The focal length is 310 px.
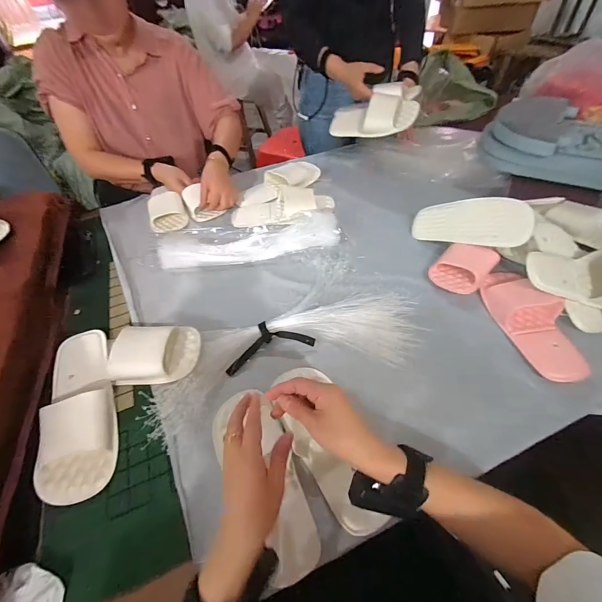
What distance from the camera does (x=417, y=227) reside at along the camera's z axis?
72.9 centimetres

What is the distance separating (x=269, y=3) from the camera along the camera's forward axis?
170.4 centimetres

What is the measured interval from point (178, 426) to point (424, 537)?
1.242ft

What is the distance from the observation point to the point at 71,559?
391mm

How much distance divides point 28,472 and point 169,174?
2.334 ft

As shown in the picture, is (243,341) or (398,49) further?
(398,49)

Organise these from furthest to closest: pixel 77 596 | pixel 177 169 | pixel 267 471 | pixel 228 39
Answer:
1. pixel 228 39
2. pixel 177 169
3. pixel 77 596
4. pixel 267 471

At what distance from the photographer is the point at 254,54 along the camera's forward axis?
1.892m

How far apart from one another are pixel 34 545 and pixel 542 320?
0.840m

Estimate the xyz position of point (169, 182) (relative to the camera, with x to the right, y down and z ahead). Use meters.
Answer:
(-0.362, -0.325, 0.841)

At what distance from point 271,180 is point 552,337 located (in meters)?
0.769

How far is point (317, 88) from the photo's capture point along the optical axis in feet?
3.283

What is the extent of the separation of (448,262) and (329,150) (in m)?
0.655

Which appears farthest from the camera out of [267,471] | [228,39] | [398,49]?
[228,39]

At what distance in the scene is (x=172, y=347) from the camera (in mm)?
541

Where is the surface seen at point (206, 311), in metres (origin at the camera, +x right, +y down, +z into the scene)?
(-0.198, 0.022, 0.643)

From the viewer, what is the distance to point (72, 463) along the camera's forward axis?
441 millimetres

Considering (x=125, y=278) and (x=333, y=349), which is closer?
(x=333, y=349)

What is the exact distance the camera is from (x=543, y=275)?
53.6cm

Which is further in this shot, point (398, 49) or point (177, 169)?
point (398, 49)

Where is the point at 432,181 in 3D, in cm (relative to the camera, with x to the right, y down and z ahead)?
(37.9, -34.4, 88.5)

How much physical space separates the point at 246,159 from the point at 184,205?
184.4cm

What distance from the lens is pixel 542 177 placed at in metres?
0.827
